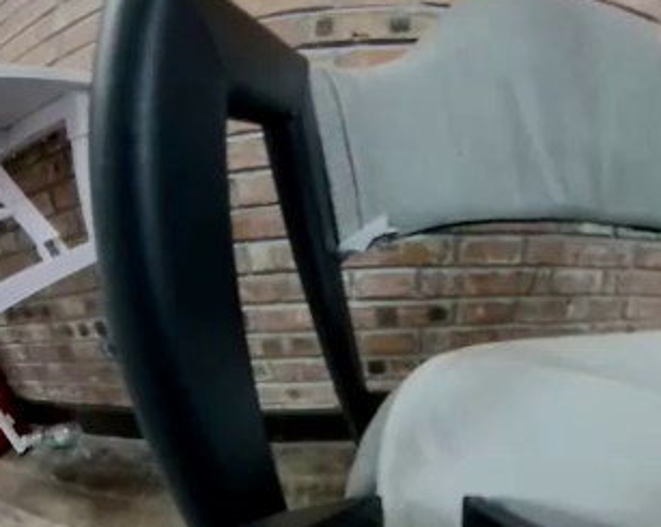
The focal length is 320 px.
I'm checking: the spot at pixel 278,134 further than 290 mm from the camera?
No.
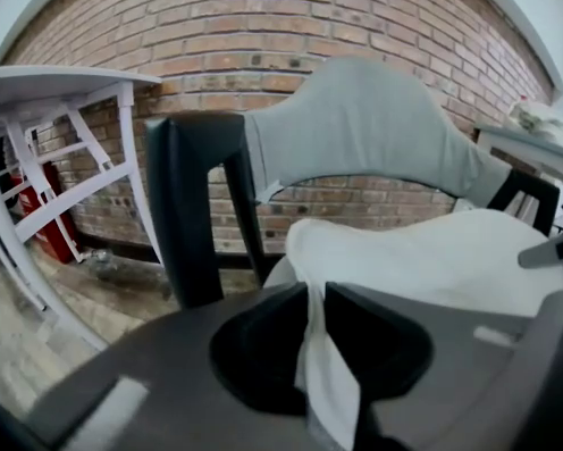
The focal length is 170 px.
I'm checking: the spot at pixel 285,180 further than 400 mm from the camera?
No.
